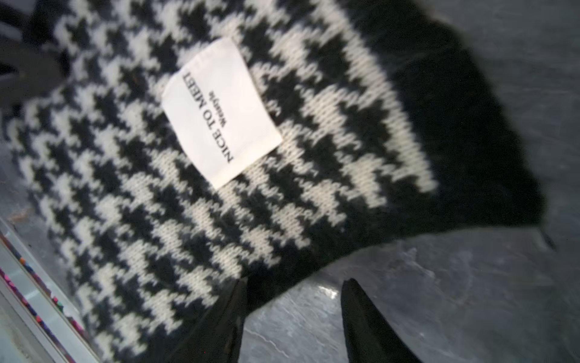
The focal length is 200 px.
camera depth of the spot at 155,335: 5.0 in
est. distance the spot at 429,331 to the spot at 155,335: 6.3 in
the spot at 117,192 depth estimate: 4.7 in
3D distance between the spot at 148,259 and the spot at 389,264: 5.5 in
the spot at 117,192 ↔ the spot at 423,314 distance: 7.2 in
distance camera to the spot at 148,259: 4.7 in
